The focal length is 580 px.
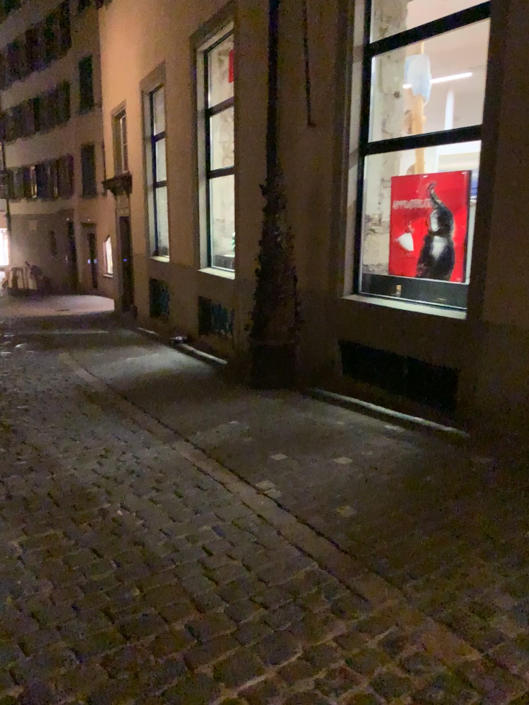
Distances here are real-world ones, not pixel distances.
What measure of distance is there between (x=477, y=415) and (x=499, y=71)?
2.42 m

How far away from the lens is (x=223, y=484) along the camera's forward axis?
3.56m

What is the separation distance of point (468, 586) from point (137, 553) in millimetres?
1459

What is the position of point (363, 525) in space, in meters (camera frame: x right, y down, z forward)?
(0.51, 0.92, 2.96)

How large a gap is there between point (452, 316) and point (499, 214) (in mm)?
875

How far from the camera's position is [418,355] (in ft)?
15.9

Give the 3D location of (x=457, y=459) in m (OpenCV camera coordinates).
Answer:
(1.24, 0.74, 3.74)

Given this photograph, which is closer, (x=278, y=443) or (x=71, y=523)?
(x=71, y=523)

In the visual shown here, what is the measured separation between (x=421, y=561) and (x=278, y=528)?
2.40 ft

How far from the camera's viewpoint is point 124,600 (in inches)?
91.3

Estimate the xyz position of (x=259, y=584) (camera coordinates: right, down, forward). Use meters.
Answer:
(-0.02, 1.02, 2.48)

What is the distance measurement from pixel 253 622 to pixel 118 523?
106 cm

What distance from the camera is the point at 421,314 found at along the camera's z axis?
15.6ft

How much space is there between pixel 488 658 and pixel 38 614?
1.65m

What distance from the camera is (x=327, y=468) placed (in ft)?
12.2

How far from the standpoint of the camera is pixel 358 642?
6.97 ft

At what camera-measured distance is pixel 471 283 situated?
4383 mm

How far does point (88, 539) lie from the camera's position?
2.81 metres

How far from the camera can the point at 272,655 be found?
2.05 metres
